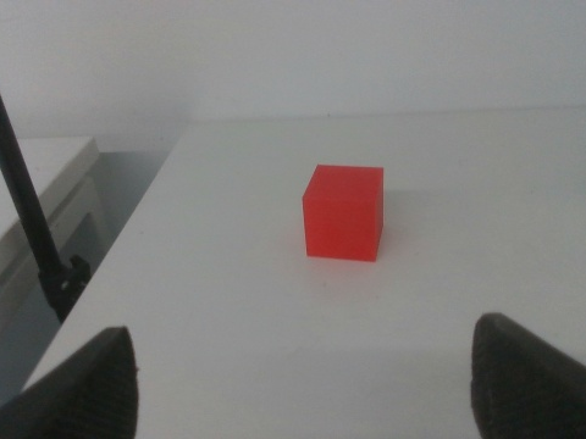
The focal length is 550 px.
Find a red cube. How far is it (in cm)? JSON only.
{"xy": [343, 212], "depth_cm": 37.3}
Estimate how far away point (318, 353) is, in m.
0.33
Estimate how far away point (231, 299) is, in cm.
37.6
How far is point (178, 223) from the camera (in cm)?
46.9
